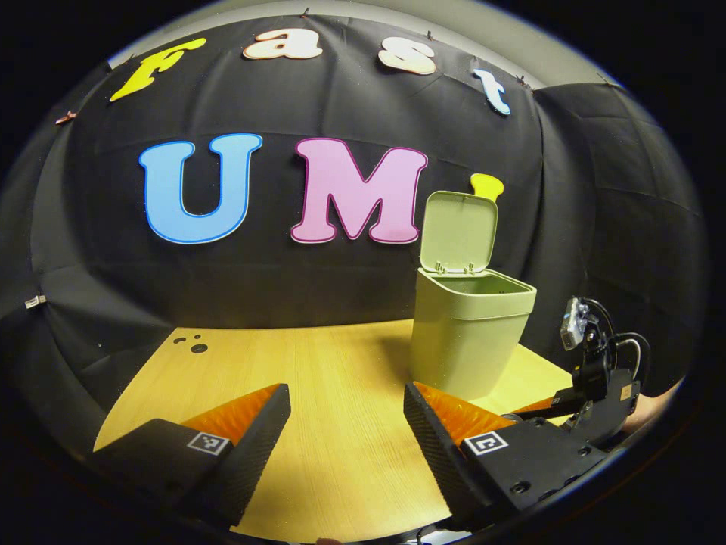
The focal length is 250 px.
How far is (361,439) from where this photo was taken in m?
0.325

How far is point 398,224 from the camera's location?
0.641 metres

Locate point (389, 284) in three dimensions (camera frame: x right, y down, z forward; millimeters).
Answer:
(78, 39, 713)

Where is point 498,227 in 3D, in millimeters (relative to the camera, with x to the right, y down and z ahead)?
(505, -190, 784)

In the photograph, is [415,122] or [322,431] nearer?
[322,431]

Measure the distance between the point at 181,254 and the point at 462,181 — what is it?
0.841 metres

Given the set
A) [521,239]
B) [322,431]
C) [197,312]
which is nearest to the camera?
[322,431]

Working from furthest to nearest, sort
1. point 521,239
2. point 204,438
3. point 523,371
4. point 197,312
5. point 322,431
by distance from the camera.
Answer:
point 521,239 > point 197,312 > point 523,371 > point 322,431 > point 204,438

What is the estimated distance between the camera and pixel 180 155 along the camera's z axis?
0.384 meters

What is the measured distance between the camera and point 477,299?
34.6 cm

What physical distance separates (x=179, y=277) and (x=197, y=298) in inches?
3.48

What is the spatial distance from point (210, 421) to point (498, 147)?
100.7 cm

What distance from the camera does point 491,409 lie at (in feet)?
1.261

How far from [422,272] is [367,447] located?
39.1cm

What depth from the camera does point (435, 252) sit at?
20.34 inches

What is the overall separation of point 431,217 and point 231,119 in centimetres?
53.6

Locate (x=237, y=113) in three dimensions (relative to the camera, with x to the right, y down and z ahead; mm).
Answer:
(-287, -440, 400)

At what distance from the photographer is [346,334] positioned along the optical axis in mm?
711

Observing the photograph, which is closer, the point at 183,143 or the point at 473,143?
the point at 183,143

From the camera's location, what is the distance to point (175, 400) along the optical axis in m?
0.325

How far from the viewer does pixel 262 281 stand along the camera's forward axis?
0.603 m

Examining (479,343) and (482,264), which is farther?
(482,264)

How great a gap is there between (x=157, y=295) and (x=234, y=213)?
38.2 cm
